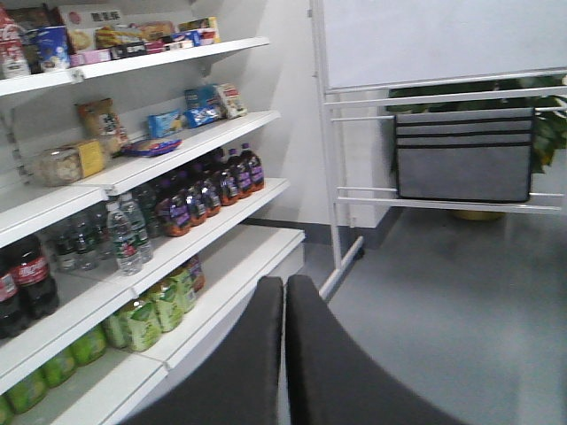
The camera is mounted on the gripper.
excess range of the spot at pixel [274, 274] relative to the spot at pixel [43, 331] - 0.71 metres
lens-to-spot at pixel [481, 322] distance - 1.51 metres
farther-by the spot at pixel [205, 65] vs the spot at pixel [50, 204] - 0.84 metres
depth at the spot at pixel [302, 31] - 1.81 metres
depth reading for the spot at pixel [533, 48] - 1.18 metres
